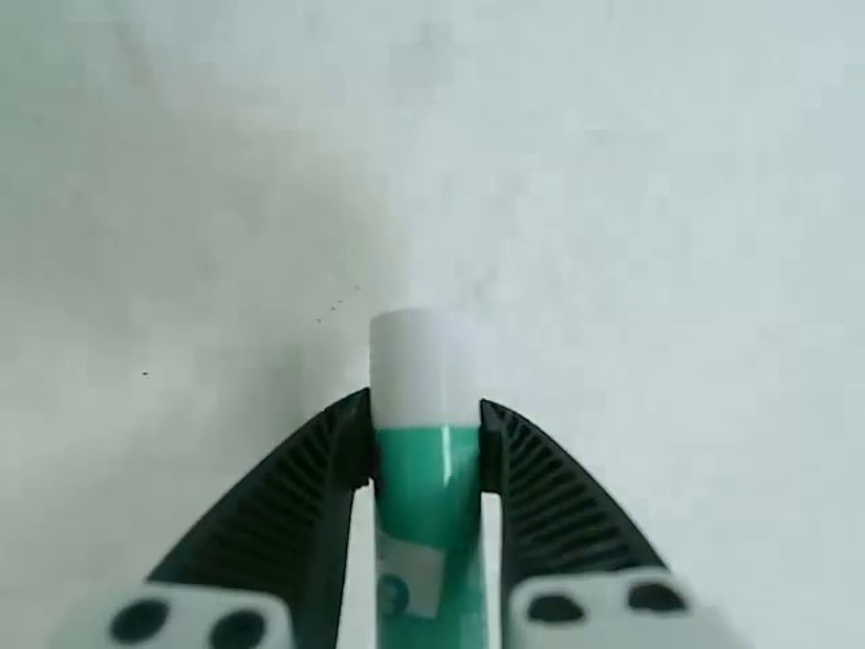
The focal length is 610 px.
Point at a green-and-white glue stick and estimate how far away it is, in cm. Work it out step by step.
Location: (430, 595)
Edges: (374, 481), (478, 478)
Span in pixels = sqrt((478 - 374)^2 + (481 - 478)^2) = 104 px
Physical span ≈ 2.1 cm
Distance from the camera = focal length * physical span / span in pixels = 610 * 2.1 / 104 = 12.3 cm
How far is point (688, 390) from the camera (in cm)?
18.8
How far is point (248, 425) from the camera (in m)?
0.17
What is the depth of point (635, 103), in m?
0.17
